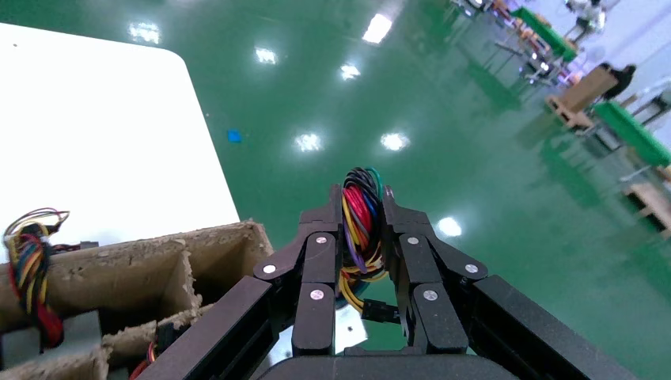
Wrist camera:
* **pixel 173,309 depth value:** 42 centimetres
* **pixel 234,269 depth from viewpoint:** 49 centimetres
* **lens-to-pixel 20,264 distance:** 31 centimetres
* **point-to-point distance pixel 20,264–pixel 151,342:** 13 centimetres
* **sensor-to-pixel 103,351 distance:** 31 centimetres
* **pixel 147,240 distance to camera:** 37 centimetres
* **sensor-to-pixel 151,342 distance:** 33 centimetres
